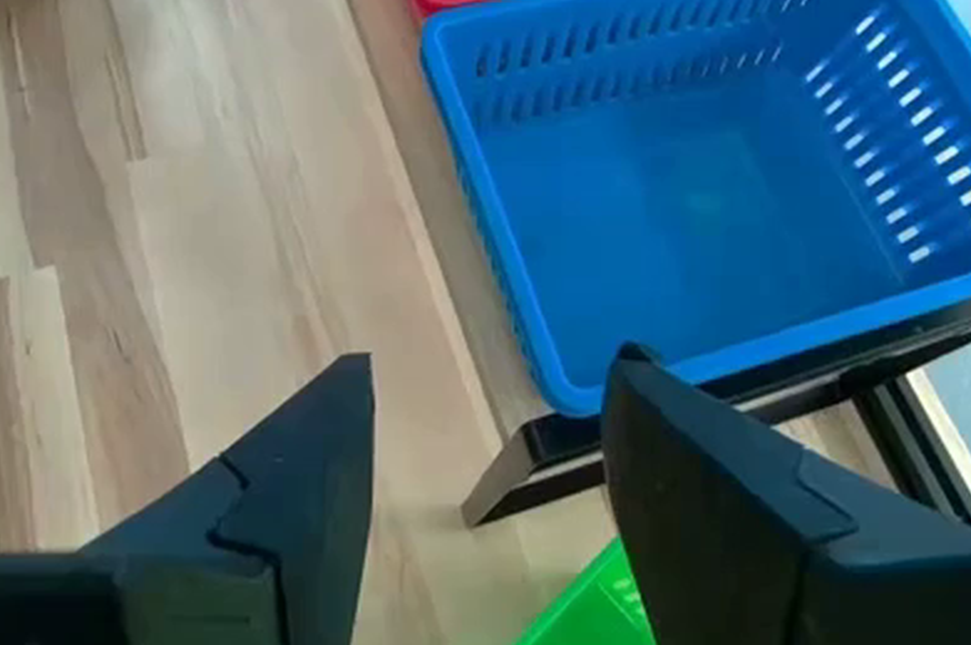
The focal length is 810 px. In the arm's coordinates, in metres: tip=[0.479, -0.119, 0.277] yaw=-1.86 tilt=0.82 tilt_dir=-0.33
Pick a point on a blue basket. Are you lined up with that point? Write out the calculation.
Blue basket: pixel (758, 169)
Going straight down, the gripper lands at: (416, 566)
Error right in the image: about 0.159 m
Error up in the image: about 0.171 m
Image right, in the arm's axes = (cos(yaw), sin(yaw)) = (cos(-1.86), sin(-1.86)) = (-0.285, -0.958)
Image up, in the arm's axes = (-sin(yaw), cos(yaw)) = (0.958, -0.285)
Move = error right * image right + error up * image up = 0.159 * (-0.285, -0.958) + 0.171 * (0.958, -0.285) = (0.119, -0.201) m
Goal = tip + move = (0.479, -0.119) + (0.119, -0.201) = (0.598, -0.320) m
Distance to move = sqrt(0.119^2 + (-0.201)^2) = 0.234 m
Lined up (within 0.02 m)? 0.234 >= 0.02, so no
